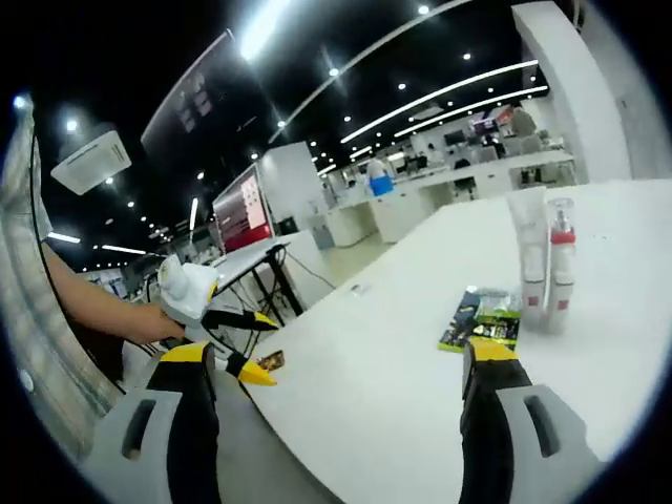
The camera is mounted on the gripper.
Measured from the camera, the spot at pixel x=266, y=139 sits behind the spot at pixel x=297, y=410 by three thousand nine hundred thirty-five millimetres.
Measured from the camera, the spot at pixel x=327, y=193 sits behind the spot at pixel x=297, y=403 by four thousand thirty-eight millimetres.
Measured from the camera, the spot at pixel x=516, y=149 sits behind the spot at pixel x=339, y=406 by two thousand three hundred eighty-six millimetres.
Seen from the camera, the spot at pixel x=230, y=97 lies at a depth of four hundred sixty-five millimetres.
